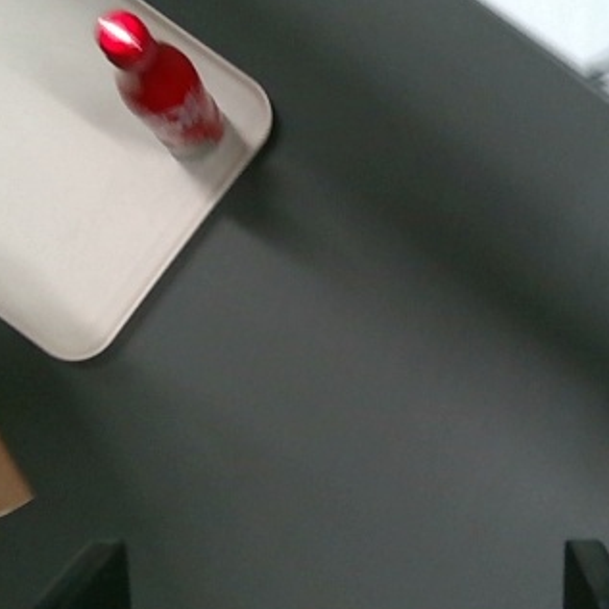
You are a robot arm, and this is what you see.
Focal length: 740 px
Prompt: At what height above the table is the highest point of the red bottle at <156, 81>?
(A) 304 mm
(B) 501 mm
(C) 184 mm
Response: (C)

